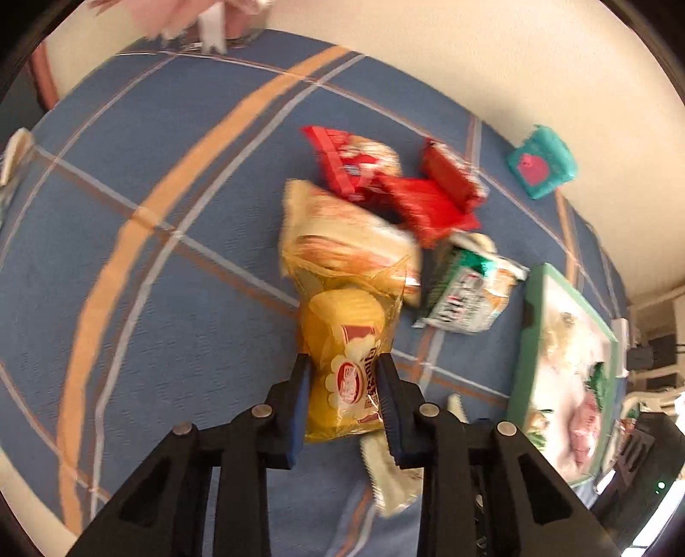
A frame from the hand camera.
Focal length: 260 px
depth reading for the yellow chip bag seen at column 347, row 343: 0.11 metres.
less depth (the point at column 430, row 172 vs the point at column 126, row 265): The point at column 126, row 265.
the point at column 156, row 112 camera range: 0.17 metres.
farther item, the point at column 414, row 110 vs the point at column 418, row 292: The point at column 414, row 110.
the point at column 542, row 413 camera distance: 0.20 metres.
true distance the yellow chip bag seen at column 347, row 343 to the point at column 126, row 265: 0.16 metres.
